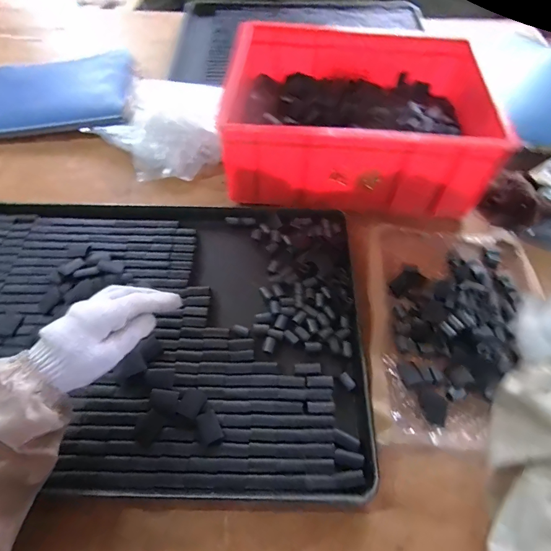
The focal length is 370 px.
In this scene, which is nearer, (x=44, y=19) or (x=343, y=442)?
(x=343, y=442)

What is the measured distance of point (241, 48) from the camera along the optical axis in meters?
0.59

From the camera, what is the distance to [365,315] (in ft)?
1.58

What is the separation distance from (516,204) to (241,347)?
49.5 centimetres

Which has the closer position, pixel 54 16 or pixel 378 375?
pixel 378 375

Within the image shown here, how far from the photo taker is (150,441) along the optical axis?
1.343ft

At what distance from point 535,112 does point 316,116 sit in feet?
2.00

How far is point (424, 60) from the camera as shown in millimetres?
655

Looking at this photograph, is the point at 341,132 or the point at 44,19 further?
the point at 44,19

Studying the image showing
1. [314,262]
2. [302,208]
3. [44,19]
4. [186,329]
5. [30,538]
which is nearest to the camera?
[30,538]

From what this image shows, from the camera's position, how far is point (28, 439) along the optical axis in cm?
30.9

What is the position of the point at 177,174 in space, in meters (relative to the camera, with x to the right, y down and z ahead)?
(-0.169, -0.174, 0.640)

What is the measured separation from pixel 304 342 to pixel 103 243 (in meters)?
0.33

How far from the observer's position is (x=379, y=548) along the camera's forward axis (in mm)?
371

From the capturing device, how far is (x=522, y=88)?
0.91 metres

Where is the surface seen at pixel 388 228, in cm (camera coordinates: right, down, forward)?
(17.8, -7.5, 58.4)

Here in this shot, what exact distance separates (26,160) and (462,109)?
0.79m

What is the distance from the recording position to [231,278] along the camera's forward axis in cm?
52.7

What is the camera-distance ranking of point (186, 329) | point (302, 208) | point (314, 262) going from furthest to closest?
1. point (302, 208)
2. point (314, 262)
3. point (186, 329)

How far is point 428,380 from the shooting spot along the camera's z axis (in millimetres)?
455

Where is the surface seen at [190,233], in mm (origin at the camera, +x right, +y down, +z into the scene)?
(-130, -64, 570)

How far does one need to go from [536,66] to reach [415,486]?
988mm

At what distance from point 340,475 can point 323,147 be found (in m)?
0.41
